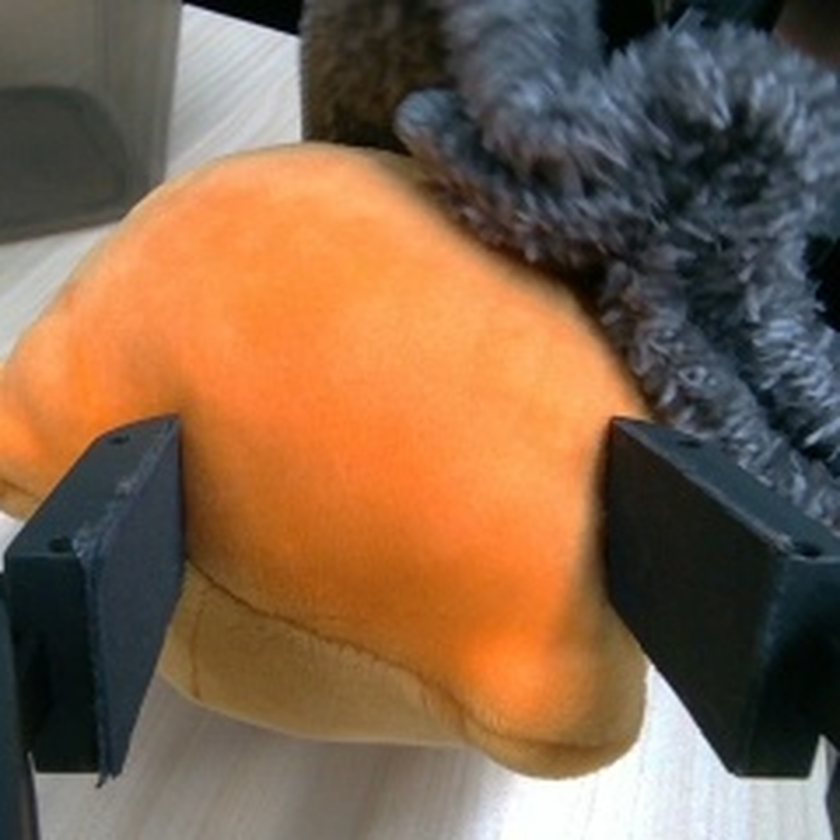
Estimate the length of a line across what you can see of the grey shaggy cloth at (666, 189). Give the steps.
True size ≈ 3.5 cm
Edge pixels: (597, 276), (781, 47)
Size in pixels = √((781 − 597)² + (276 − 47)²) = 294 px
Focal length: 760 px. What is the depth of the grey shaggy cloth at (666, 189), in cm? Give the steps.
Depth = focal length × true size / size in pixels = 760 × 3.5 / 294 = 9.0 cm
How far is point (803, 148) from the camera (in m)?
0.091
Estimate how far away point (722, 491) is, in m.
0.071
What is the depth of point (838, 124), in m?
0.092
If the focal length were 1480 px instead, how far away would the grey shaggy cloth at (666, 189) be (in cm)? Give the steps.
Depth = focal length × true size / size in pixels = 1480 × 3.5 / 294 = 17.6 cm
